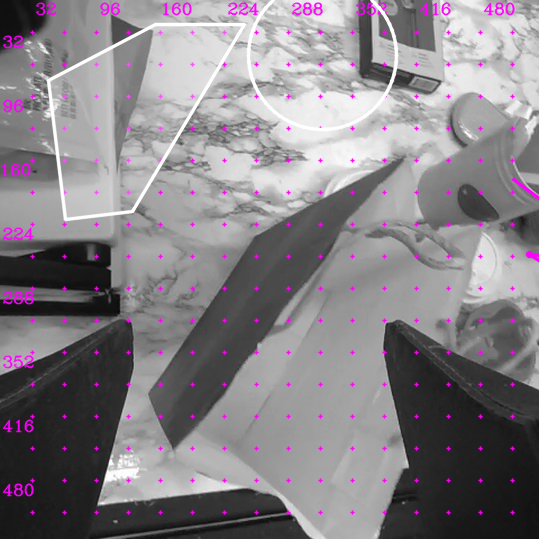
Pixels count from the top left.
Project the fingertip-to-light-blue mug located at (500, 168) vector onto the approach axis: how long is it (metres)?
0.299
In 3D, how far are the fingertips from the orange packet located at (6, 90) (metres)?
0.148
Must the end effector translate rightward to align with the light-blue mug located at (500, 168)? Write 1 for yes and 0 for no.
1
